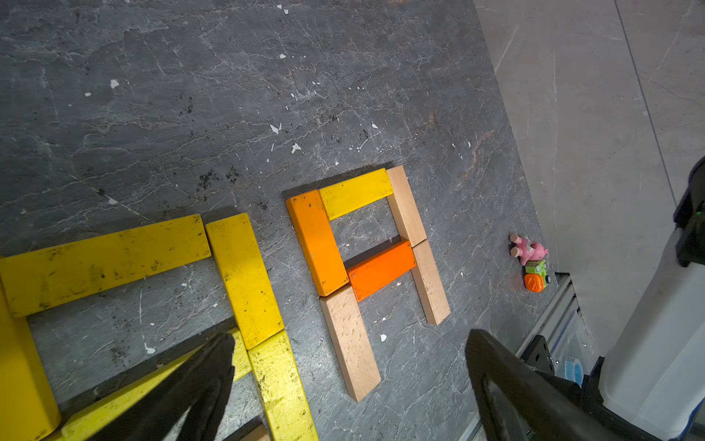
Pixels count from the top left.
<question>Please find the distance between the yellow block at 118,251 and the gripper's fingertips.
A) 47 millimetres B) 152 millimetres C) 85 millimetres D) 273 millimetres</question>
<answer>B</answer>
<question>Tell me how far the end effector's fingertips are from the orange block at 370,274.
A) 153 millimetres B) 93 millimetres C) 252 millimetres</question>
<answer>A</answer>
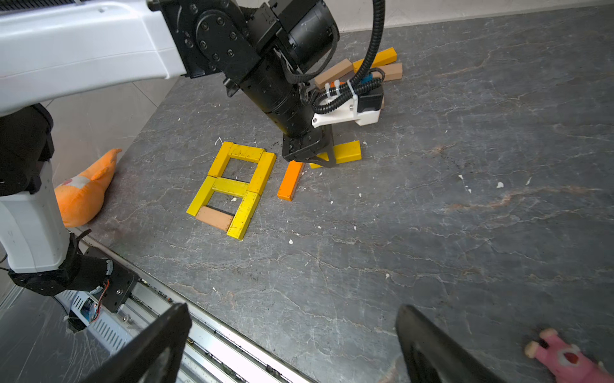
<question>Please find the distance between the yellow block at 248,205 and the gripper's fingertips.
A) 190 millimetres B) 339 millimetres C) 605 millimetres</question>
<answer>B</answer>
<question>Tell me how far the end effector's fingertips are from the orange block at 291,173.
A) 547 millimetres B) 128 millimetres C) 207 millimetres D) 337 millimetres</question>
<answer>D</answer>
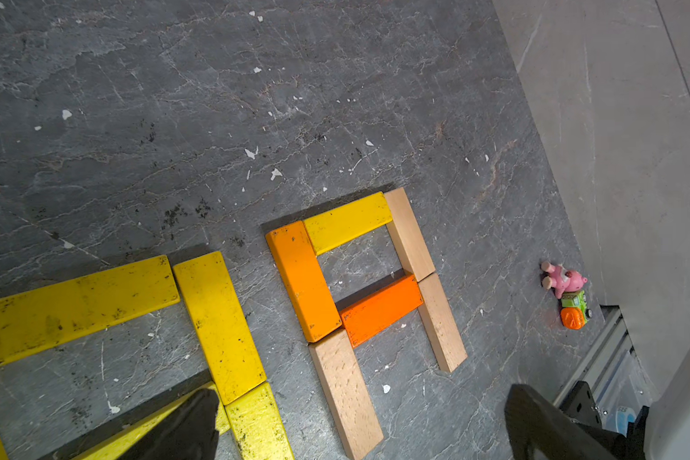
<question>Please find the distance between the orange block at 384,307 and the gripper's fingertips.
A) 183 millimetres B) 261 millimetres</question>
<answer>A</answer>
<question>Tell me how far the end effector's fingertips are from the yellow block at 12,327.
A) 184 millimetres B) 76 millimetres C) 49 millimetres D) 118 millimetres</question>
<answer>A</answer>
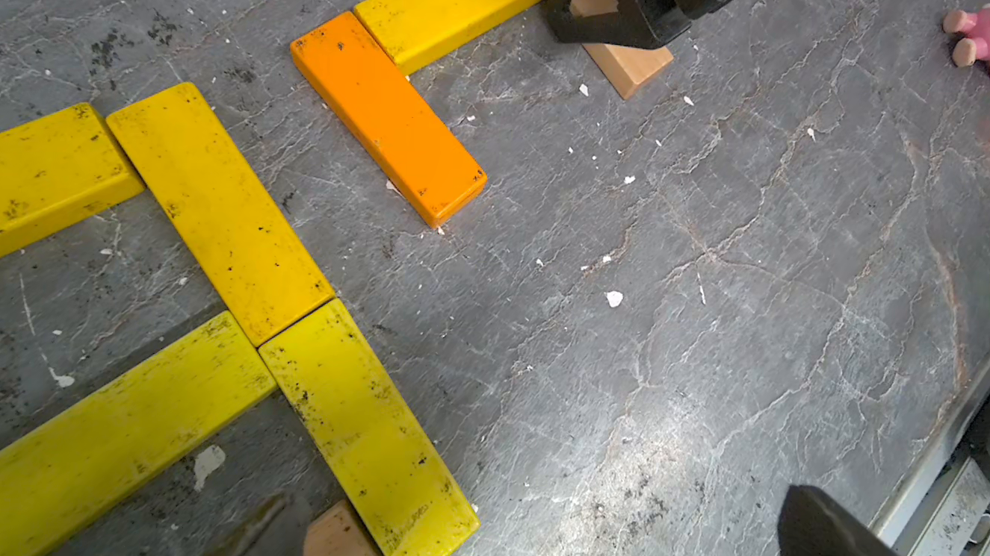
<question>Please find the distance between the orange block at 436,174 and the gripper's fingertips.
A) 136 millimetres B) 20 millimetres C) 72 millimetres D) 38 millimetres</question>
<answer>A</answer>
